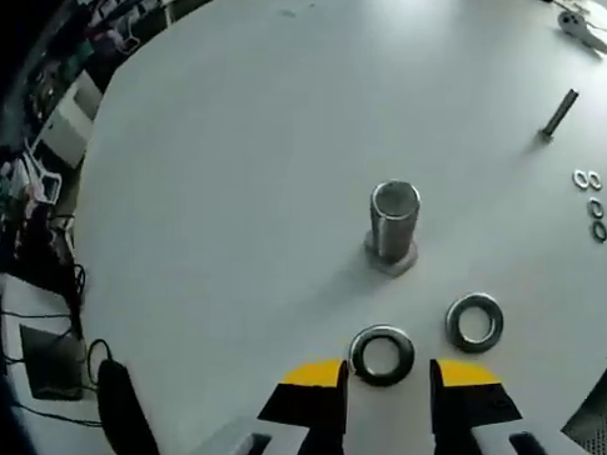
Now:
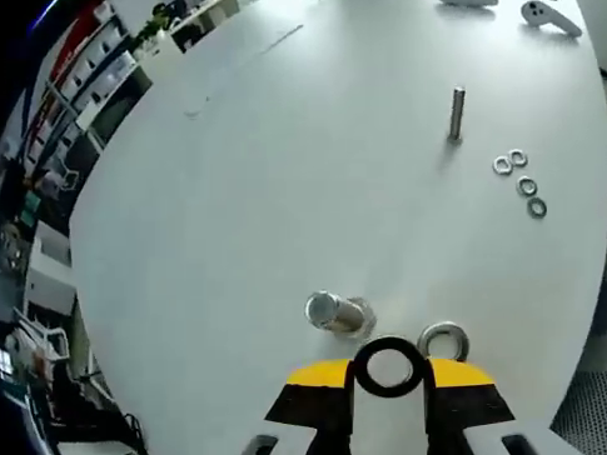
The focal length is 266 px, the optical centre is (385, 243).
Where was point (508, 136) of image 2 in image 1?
[591, 159]
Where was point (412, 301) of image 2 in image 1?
[461, 260]
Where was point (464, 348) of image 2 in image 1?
[498, 327]
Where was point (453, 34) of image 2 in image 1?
[563, 58]
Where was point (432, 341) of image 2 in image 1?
[466, 312]
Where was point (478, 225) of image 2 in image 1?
[546, 218]
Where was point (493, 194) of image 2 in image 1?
[565, 202]
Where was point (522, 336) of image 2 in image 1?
[552, 346]
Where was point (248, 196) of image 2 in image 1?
[323, 98]
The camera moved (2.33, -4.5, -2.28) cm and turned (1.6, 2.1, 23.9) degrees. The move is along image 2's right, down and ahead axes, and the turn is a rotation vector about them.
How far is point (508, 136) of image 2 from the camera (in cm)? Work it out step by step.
In image 1: (591, 159)
Lens distortion: too large to triangulate
Estimated depth ≈ 22.4 cm
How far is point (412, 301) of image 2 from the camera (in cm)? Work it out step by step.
In image 1: (461, 260)
Lens distortion: small
Corrected for the turn = (461, 260) rotated by (-1.6, -2.1, -23.9) degrees = (453, 237)
Shift in y = 237 - 301 = -64 px
Pixels from centre = 237 - 243 = -6 px
Depth = (focal length · move down - pixels from centre · move ahead) / shift = (266 · (-4.5) - (-6) · (-2.28)) / (-64) = (-1197 - 13.68) / (-64) = -1210.68 / (-64) = 18.9 cm
